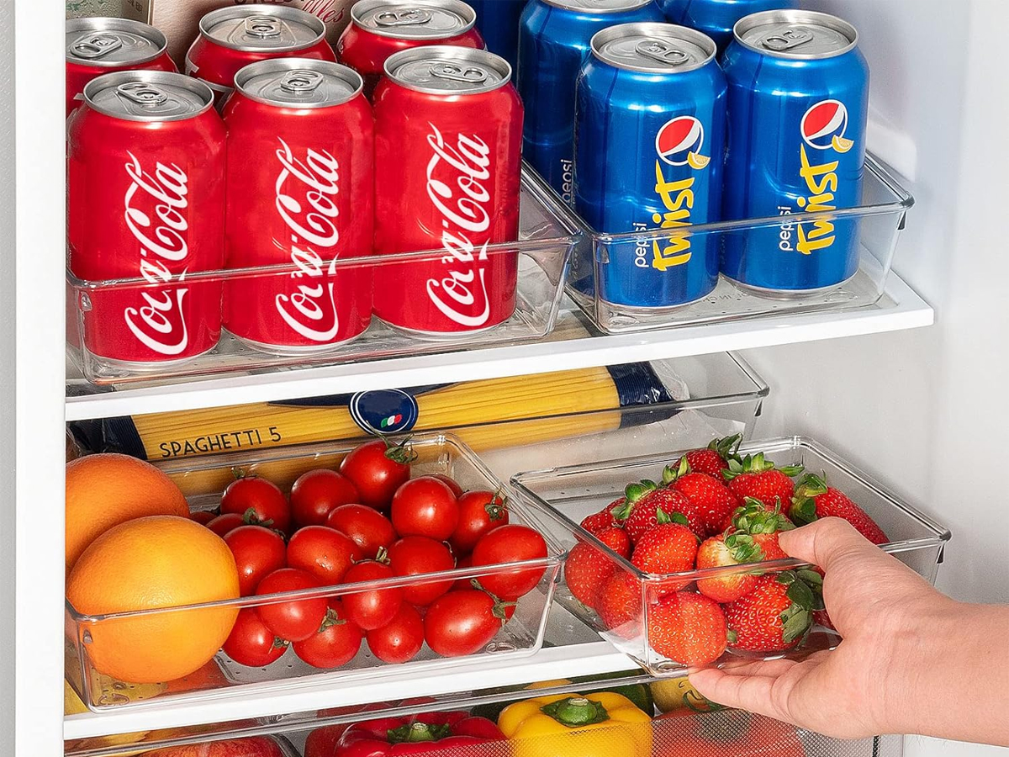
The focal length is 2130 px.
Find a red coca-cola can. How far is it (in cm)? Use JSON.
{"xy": [146, 216], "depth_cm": 84.3}
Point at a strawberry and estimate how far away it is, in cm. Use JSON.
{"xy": [832, 505], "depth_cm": 98.2}
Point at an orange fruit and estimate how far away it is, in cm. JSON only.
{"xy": [153, 584], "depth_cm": 89.9}
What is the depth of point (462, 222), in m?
0.887
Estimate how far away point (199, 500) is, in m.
1.062
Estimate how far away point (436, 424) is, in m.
1.103
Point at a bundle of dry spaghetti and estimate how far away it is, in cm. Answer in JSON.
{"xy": [435, 412], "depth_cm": 110.2}
